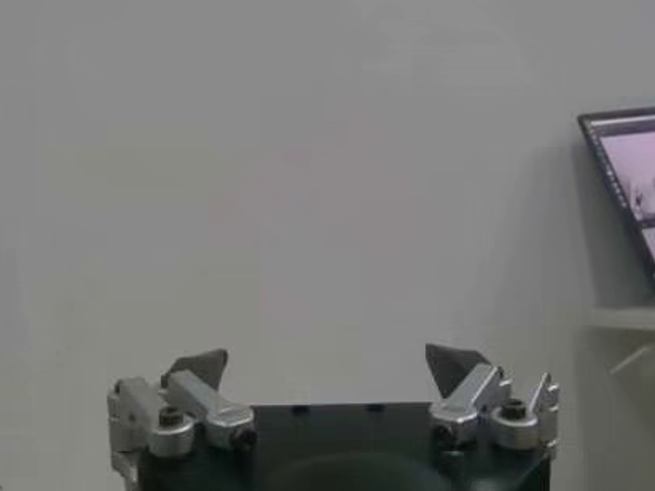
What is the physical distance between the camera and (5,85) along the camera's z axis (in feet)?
2.00

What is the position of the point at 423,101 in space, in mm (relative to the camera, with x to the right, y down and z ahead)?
(121, -183, 670)

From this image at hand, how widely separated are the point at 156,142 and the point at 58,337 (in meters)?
0.26

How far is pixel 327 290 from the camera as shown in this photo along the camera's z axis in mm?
637

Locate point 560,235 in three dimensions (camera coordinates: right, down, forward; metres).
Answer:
(0.300, -0.013, 0.682)

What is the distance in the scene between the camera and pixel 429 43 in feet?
2.22

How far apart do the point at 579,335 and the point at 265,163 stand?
0.45 m

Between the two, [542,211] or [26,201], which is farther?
[542,211]

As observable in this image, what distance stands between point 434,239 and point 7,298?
1.683 ft

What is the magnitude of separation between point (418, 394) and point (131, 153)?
0.45 meters

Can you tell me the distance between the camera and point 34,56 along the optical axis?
0.61m

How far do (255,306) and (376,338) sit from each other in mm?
151

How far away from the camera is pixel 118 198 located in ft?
2.02

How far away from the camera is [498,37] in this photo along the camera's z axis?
692 mm

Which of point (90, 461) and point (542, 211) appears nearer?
point (90, 461)

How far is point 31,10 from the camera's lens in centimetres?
61.6

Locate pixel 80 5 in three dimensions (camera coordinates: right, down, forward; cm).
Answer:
(-29.9, -29.0, 62.2)

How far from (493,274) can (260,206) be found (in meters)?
0.30

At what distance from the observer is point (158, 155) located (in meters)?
0.62

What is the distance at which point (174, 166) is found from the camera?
625 mm

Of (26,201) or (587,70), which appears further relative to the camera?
(587,70)
